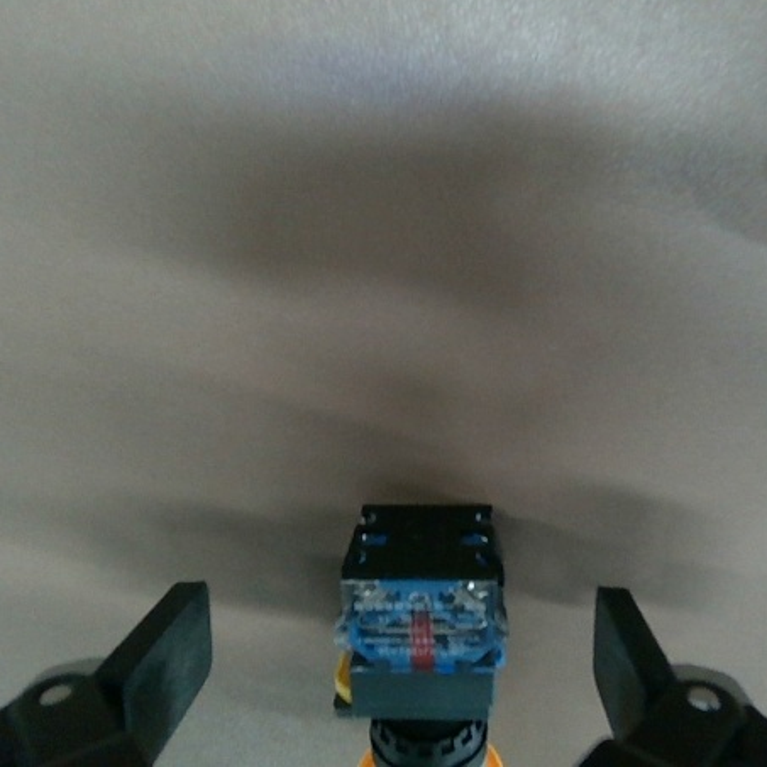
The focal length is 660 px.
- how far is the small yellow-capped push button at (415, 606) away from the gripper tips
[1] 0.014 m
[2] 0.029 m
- 2
